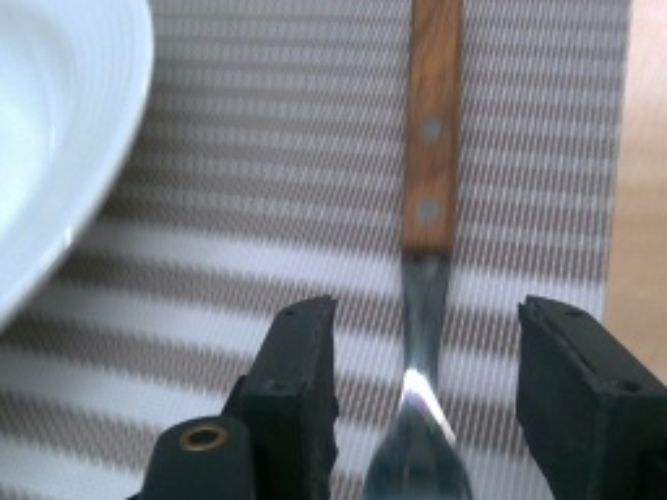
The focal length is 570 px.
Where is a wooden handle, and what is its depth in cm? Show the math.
Location: (439, 63)
Endpoints: (408, 126), (458, 128)
Span in the image = √((458 - 408)² + (128 - 126)²) = 50 px
True span ≈ 1.4 cm
Distance = focal length × true span / span in the image = 570 × 1.4 / 50 = 16.0 cm
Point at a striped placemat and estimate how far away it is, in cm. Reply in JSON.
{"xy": [243, 227], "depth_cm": 16.4}
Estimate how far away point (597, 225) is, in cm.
14.6
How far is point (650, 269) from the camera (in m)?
0.14
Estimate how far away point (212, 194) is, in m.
0.17
